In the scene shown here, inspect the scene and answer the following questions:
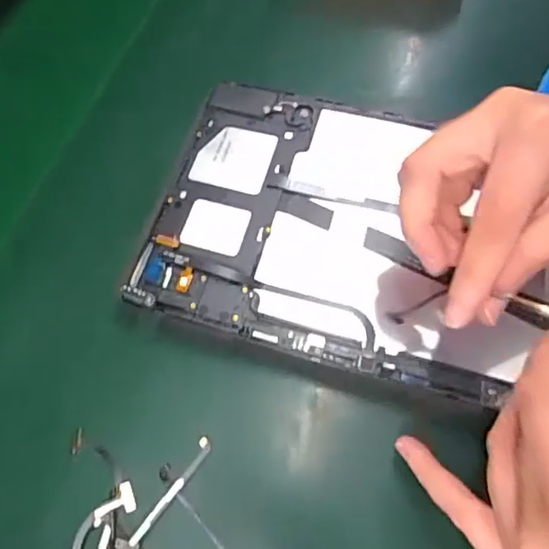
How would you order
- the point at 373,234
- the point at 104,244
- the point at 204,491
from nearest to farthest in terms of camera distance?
1. the point at 204,491
2. the point at 373,234
3. the point at 104,244

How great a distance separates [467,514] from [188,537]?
117mm

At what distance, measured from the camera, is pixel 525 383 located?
21.1cm

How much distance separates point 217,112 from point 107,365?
15.7cm

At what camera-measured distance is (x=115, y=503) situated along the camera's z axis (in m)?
0.274

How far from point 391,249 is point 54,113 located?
0.254 m

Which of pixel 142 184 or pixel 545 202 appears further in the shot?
pixel 142 184

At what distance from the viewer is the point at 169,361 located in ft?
1.000

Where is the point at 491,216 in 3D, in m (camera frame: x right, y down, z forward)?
(0.083, -0.024, 0.225)

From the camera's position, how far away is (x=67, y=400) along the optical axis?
0.299 meters

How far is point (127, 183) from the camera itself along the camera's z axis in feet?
1.193

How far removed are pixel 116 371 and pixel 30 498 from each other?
6.6cm

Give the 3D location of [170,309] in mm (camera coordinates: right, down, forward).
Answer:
(-52, 15, 289)

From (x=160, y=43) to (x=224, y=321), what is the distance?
24.7 centimetres

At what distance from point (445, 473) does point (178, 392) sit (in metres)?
0.128

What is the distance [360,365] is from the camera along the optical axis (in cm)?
27.3

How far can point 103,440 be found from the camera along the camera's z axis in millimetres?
288

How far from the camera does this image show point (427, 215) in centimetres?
23.1

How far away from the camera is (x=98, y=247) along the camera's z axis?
13.58 inches

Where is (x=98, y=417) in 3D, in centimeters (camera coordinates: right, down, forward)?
(-8.7, 6.8, 29.2)

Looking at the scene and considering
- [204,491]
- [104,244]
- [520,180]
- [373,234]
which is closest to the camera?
[520,180]

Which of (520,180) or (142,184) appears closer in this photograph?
(520,180)
